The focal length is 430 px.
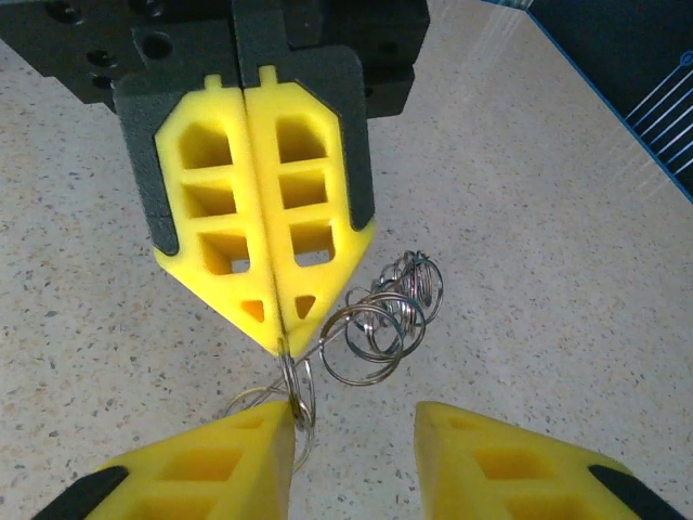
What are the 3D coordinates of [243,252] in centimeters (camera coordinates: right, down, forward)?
(-2.6, -0.3, 10.5)

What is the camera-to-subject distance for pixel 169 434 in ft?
0.670

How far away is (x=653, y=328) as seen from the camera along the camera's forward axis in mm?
354

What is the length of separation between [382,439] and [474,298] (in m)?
0.129

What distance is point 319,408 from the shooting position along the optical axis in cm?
23.3

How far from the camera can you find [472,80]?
1.667 feet

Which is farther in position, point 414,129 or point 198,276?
point 414,129

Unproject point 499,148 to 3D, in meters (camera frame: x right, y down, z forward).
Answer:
(0.158, -0.120, 0.439)

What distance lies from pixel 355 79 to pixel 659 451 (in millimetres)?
331

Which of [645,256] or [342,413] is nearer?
[342,413]

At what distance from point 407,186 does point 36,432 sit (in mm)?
293

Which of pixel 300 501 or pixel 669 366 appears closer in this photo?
pixel 300 501

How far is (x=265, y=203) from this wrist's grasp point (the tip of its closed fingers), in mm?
52

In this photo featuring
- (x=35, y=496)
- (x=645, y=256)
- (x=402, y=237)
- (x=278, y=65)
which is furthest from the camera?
(x=645, y=256)

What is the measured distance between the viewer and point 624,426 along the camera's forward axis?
288 millimetres

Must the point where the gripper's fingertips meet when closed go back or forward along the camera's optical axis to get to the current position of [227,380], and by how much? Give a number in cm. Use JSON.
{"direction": "forward", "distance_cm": 13.4}

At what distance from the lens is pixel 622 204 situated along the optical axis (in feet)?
1.483

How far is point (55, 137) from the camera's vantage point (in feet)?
0.923

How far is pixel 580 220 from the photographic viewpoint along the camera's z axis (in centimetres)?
41.1

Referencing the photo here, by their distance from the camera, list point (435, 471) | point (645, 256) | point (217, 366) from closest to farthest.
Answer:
point (435, 471)
point (217, 366)
point (645, 256)

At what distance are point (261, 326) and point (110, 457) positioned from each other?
0.148 metres

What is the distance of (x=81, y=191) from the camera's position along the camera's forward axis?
264 mm

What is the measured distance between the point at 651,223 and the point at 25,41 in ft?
1.741

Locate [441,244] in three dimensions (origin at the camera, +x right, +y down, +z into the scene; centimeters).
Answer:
(7.3, -1.6, 33.4)

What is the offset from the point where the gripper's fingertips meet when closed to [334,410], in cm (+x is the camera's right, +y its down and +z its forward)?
(-0.9, 4.6, 14.2)

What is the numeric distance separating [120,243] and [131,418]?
0.345 feet

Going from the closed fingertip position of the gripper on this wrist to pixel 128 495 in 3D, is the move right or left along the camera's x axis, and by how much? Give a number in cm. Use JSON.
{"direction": "left", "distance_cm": 3.1}
